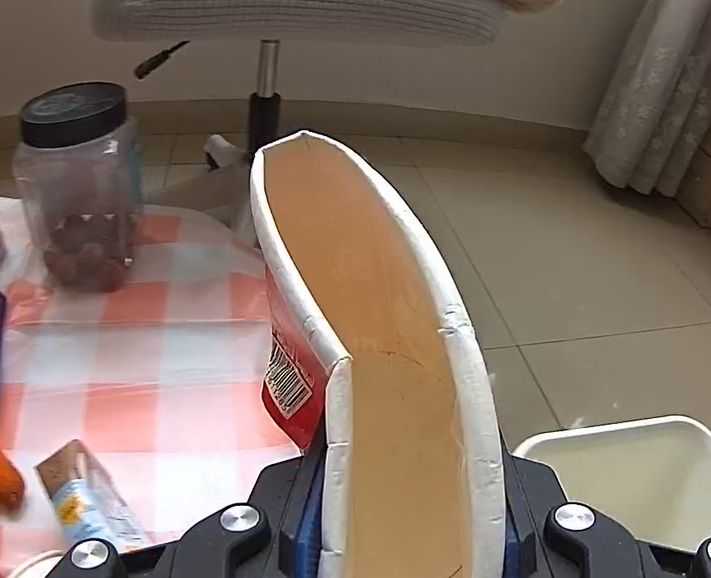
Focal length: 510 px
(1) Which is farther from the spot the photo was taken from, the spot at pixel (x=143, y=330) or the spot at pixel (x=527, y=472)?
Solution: spot at pixel (x=143, y=330)
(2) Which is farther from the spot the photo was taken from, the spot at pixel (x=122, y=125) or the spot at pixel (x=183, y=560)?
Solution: spot at pixel (x=122, y=125)
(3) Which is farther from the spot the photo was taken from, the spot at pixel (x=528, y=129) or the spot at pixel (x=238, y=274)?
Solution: spot at pixel (x=528, y=129)
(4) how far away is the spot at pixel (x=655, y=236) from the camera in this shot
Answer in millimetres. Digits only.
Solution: 1190
